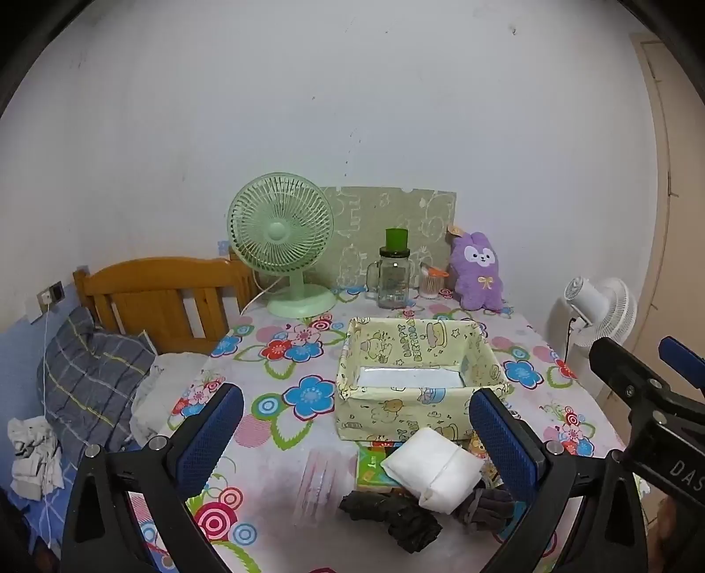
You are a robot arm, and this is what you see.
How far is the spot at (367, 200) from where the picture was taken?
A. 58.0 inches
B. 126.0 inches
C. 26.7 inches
C

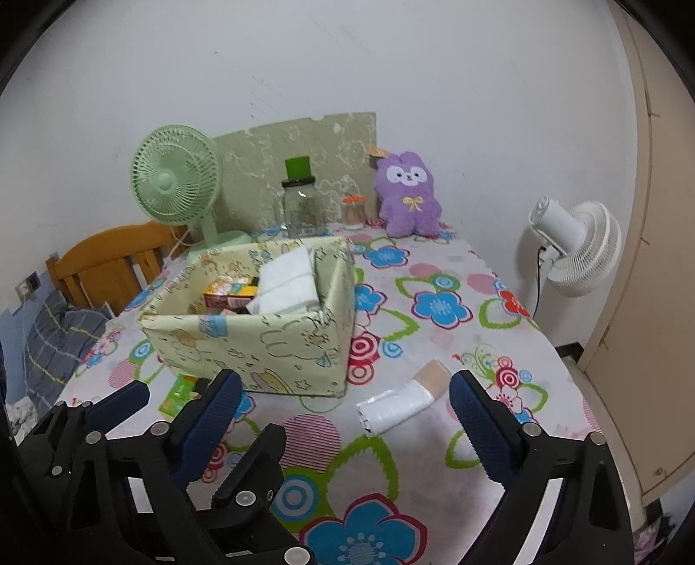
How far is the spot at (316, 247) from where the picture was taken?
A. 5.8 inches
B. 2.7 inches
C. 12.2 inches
C

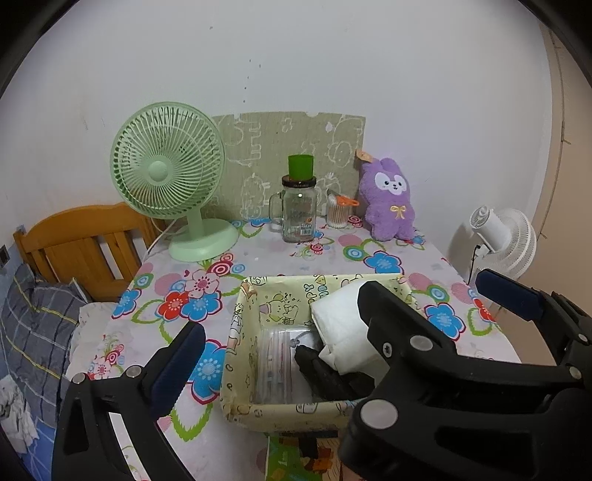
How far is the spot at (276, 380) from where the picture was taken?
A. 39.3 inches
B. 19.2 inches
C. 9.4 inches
C

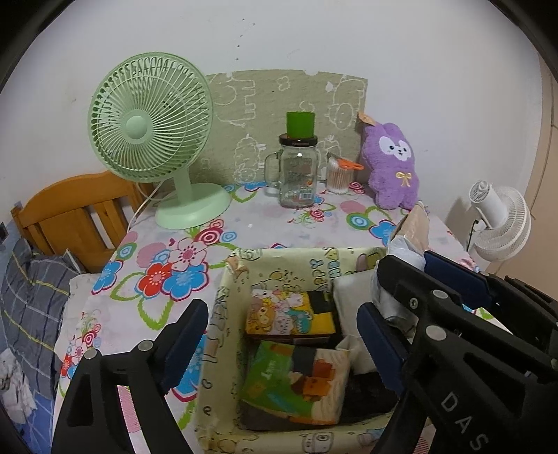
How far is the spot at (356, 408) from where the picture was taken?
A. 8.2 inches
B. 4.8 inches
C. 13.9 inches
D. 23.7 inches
B

